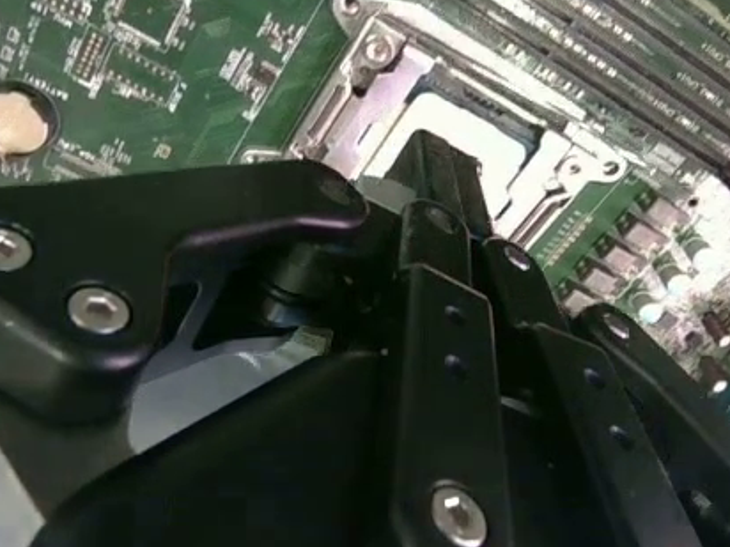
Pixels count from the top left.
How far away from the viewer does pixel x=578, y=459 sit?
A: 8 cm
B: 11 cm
A
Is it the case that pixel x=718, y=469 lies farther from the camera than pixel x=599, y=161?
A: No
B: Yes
A
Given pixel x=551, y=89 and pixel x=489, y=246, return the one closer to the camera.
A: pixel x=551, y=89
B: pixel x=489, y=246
B
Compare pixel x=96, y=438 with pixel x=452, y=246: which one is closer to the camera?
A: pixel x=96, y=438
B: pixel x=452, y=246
A
